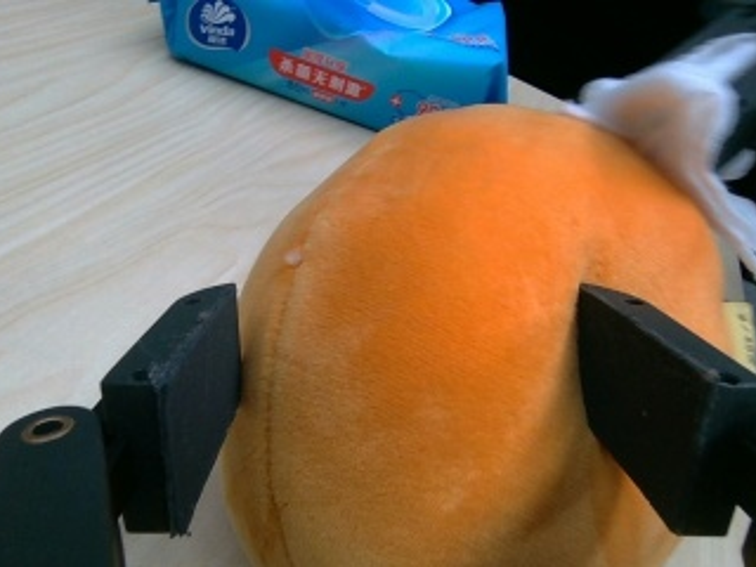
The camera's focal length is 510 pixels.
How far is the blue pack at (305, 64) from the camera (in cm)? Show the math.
Real span ~ 17.5 cm
Edge pixels: (197, 64), (506, 64)
Span in the image = 506 - 197 = 309 px
Depth = focal length * real span / span in the image = 510 * 17.5 / 309 = 28.9 cm
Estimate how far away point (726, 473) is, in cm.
6.4
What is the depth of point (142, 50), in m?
0.301
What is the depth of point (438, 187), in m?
0.091
